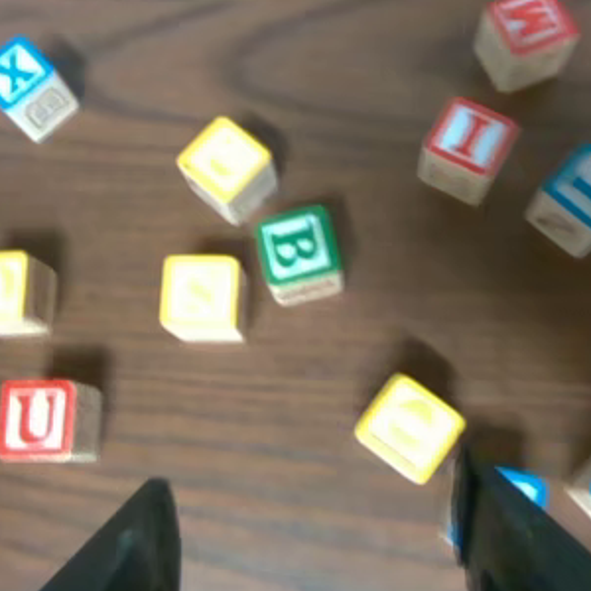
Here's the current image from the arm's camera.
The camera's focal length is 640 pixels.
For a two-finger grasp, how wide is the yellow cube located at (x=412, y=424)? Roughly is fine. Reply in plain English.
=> About 33 mm.
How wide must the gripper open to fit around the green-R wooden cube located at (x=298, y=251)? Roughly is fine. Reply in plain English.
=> I'd say 31 mm.
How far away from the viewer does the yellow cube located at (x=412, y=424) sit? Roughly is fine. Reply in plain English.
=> Estimated at 238 mm.
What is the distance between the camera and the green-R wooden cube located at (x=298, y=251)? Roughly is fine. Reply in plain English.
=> Estimated at 260 mm.
